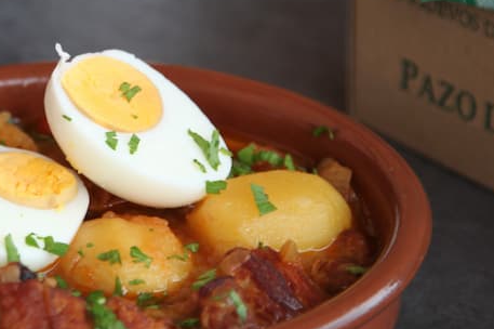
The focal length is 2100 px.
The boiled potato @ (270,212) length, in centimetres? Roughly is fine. ~5 cm
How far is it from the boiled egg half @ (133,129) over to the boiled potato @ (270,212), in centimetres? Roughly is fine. ~5 cm
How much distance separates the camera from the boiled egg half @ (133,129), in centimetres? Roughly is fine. ~63 cm
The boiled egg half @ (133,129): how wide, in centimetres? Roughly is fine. ~4 cm
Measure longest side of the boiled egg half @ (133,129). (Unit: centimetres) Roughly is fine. ~6 cm
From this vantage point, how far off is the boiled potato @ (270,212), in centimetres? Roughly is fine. ~63 cm
